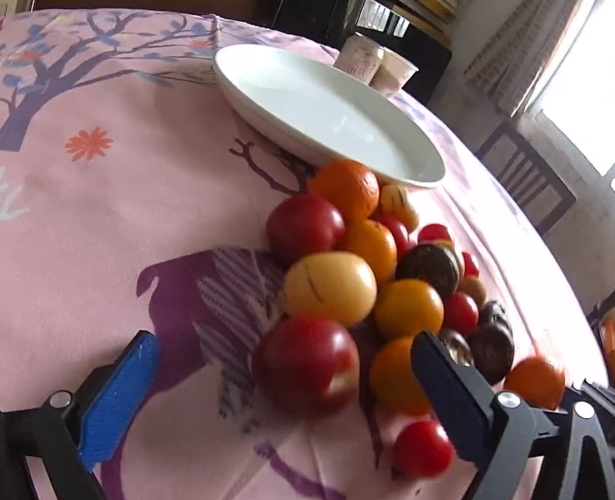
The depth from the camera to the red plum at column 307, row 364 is 4.1 inches.
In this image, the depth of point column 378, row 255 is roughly 6.3 inches.
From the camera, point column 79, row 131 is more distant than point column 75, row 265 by 1.7 inches.
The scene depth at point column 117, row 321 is 4.3 inches.
